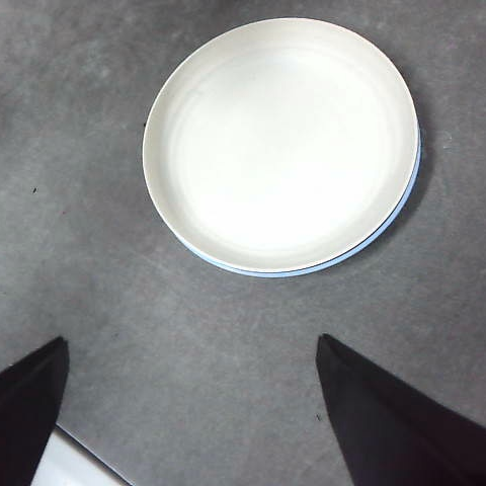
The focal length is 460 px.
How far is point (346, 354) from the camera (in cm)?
10.8
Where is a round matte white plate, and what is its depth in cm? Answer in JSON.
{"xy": [281, 149], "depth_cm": 36.5}
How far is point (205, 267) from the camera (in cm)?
36.1
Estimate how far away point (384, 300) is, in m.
0.316
